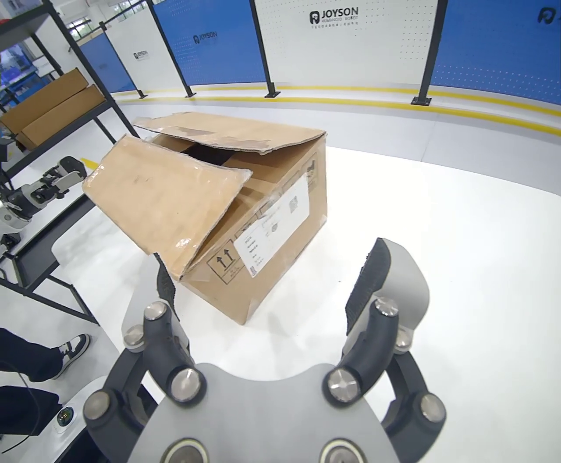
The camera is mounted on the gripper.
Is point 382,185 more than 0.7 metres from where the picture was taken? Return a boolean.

False

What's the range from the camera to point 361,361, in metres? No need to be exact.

0.06 metres

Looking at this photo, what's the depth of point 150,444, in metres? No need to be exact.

0.05 metres

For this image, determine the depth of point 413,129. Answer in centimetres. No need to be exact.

146 centimetres

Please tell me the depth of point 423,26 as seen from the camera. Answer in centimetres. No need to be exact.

137 centimetres

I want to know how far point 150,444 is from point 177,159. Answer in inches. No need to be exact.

10 inches

